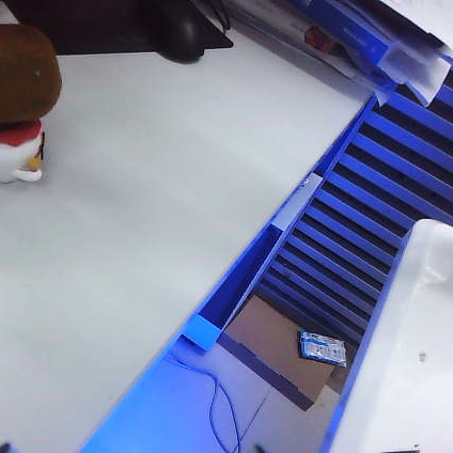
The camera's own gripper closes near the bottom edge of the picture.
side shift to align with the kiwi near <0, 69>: Left: 94 mm
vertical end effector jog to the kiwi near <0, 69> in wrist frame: Up: 38 mm
